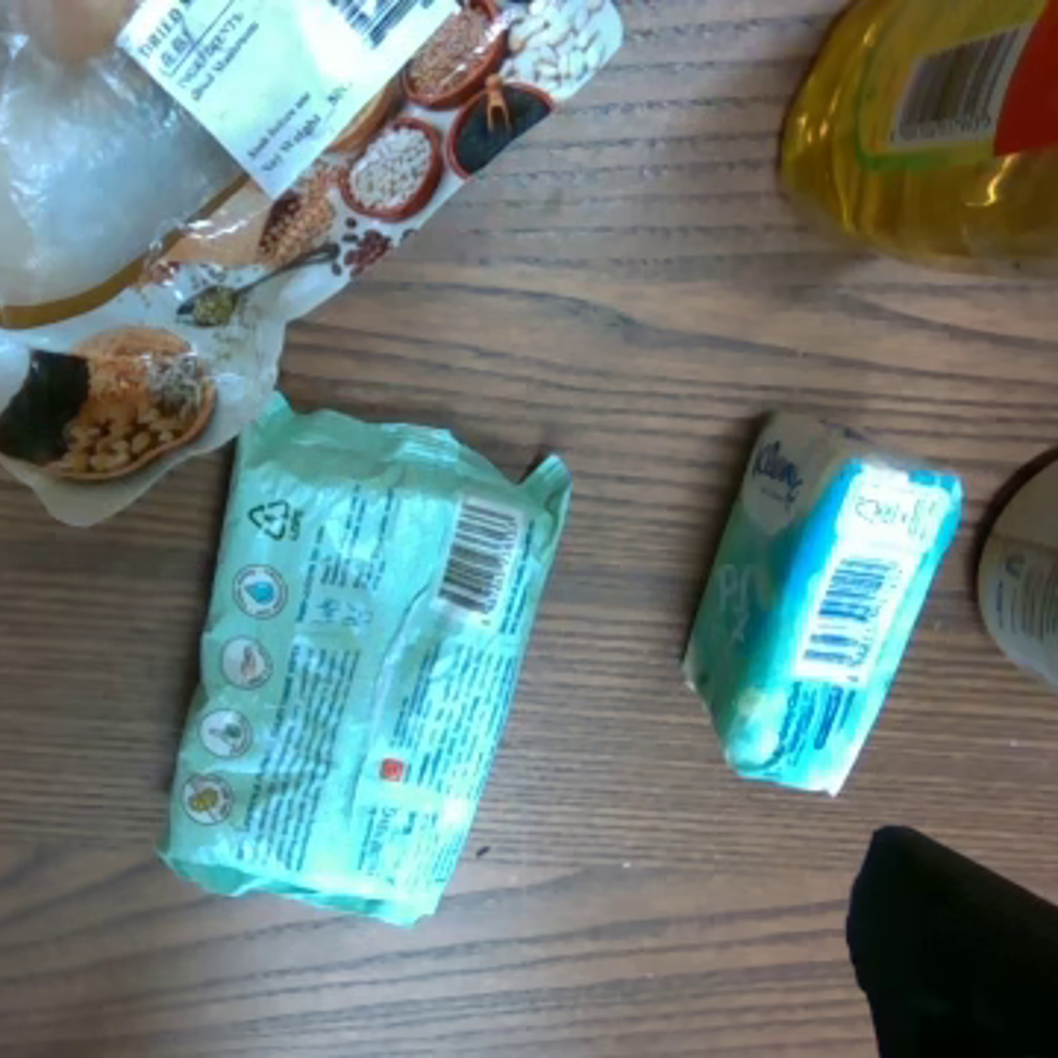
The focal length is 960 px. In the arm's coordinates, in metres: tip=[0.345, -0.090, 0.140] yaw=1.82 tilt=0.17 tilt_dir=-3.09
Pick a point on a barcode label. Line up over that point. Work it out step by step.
Barcode label: pixel (486, 542)
Where the gripper would land: (367, 521)
Offset right in the image ≈ 0.028 m
Offset up in the image ≈ -0.005 m
Image right, in the arm's axes = (cos(yaw), sin(yaw)) = (cos(1.82), sin(1.82)) = (-0.247, 0.969)
Image up, in the arm's axes = (-sin(yaw), cos(yaw)) = (-0.969, -0.247)
Move = offset right × image right + offset up × image up = 0.028 × (-0.247, 0.969) + (-0.005) × (-0.969, -0.247) = (-0.002, 0.028) m
Target = tip + move = (0.345, -0.090) + (-0.002, 0.028) = (0.343, -0.062) m
Length of the move = √((-0.002)² + 0.028²) = 0.028 m
Already lined up (within 0.02 m)? 0.028 ≥ 0.02, so no
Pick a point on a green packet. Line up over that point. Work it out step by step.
Green packet: pixel (389, 545)
Where the gripper would land: (367, 521)
Offset right in the image ≈ 0.006 m
Offset up in the image ≈ -0.006 m
Image right, in the arm's axes = (cos(yaw), sin(yaw)) = (cos(1.82), sin(1.82)) = (-0.247, 0.969)
Image up, in the arm's axes = (-sin(yaw), cos(yaw)) = (-0.969, -0.247)
Move = offset right × image right + offset up × image up = 0.006 × (-0.247, 0.969) + (-0.006) × (-0.969, -0.247) = (0.004, 0.007) m
Target = tip + move = (0.345, -0.090) + (0.004, 0.007) = (0.349, -0.083) m
Length of the move = √(0.004² + 0.007²) = 0.008 m
Already lined up (within 0.02 m)? 0.008 < 0.02, so yes
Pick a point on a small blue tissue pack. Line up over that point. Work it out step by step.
Small blue tissue pack: pixel (844, 512)
Where the gripper would land: (367, 521)
Offset right in the image ≈ 0.094 m
Offset up in the image ≈ 0.010 m
Image right, in the arm's axes = (cos(yaw), sin(yaw)) = (cos(1.82), sin(1.82)) = (-0.247, 0.969)
Image up, in the arm's axes = (-sin(yaw), cos(yaw)) = (-0.969, -0.247)
Move = offset right × image right + offset up × image up = 0.094 × (-0.247, 0.969) + 0.010 × (-0.969, -0.247) = (-0.033, 0.089) m
Target = tip + move = (0.345, -0.090) + (-0.033, 0.089) = (0.312, -0.001) m
Length of the move = √((-0.033)² + 0.089²) = 0.095 m
Already lined up (within 0.02 m)? 0.095 ≥ 0.02, so no
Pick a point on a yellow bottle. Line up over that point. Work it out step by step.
Yellow bottle: pixel (1027, 133)
Where the gripper would land: (367, 521)
Offset right in the image ≈ 0.095 m
Offset up in the image ≈ 0.076 m
Image right, in the arm's axes = (cos(yaw), sin(yaw)) = (cos(1.82), sin(1.82)) = (-0.247, 0.969)
Image up, in the arm's axes = (-sin(yaw), cos(yaw)) = (-0.969, -0.247)
Move = offset right × image right + offset up × image up = 0.095 × (-0.247, 0.969) + 0.076 × (-0.969, -0.247) = (-0.097, 0.073) m
Target = tip + move = (0.345, -0.090) + (-0.097, 0.073) = (0.248, -0.017) m
Length of the move = √((-0.097)² + 0.073²) = 0.121 m
Already lined up (within 0.02 m)? 0.121 ≥ 0.02, so no
